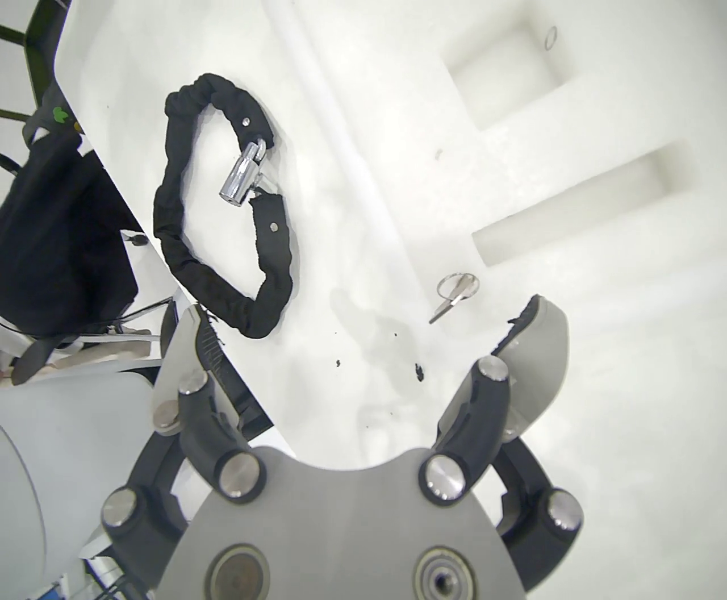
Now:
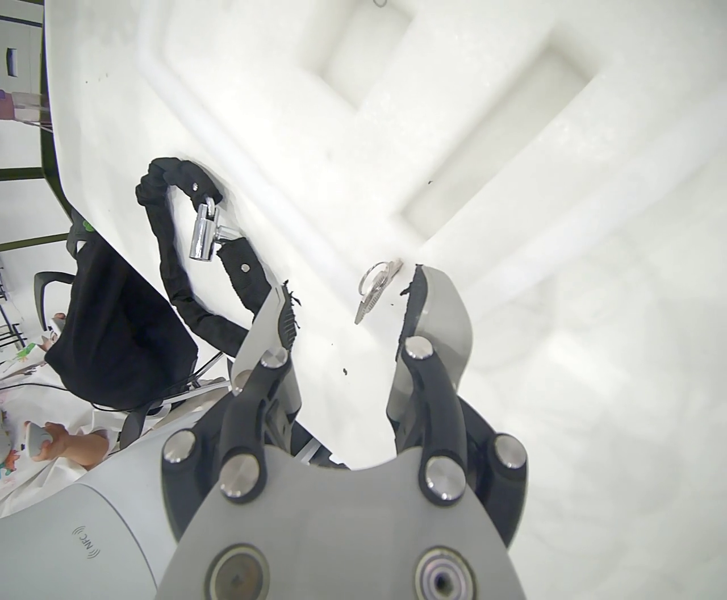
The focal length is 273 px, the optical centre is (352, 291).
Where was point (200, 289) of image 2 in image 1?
[195, 230]
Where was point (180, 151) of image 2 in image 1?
[238, 77]
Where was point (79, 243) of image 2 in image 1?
[40, 131]
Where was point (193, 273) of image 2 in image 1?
[193, 211]
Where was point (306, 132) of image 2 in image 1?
[421, 124]
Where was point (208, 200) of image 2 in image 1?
[260, 141]
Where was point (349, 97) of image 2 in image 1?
[481, 112]
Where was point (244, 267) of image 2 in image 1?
[273, 226]
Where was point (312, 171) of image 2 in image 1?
[411, 162]
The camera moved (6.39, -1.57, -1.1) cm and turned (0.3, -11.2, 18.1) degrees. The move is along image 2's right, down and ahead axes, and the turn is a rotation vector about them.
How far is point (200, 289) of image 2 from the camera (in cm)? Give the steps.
Same point in image 1: (195, 230)
Lens distortion: small
With the camera's turn undone = (195, 230) rotated by (-0.3, 11.2, -18.1) degrees = (249, 276)
Disparity in x = 249 - 200 = 49 px
Pixels from centre = 249 - 352 = -103 px
Depth = (focal length * move right - pixels from centre * move ahead) / disparity = (273 * 6.39 - (-103) * (-1.1)) / 49 = (1744.47 - 113.3) / 49 = 1631.17 / 49 = 33.3 cm
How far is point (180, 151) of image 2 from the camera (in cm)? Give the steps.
Same point in image 1: (238, 77)
Lens distortion: too large to triangulate
Depth by eye ~ 26.9 cm
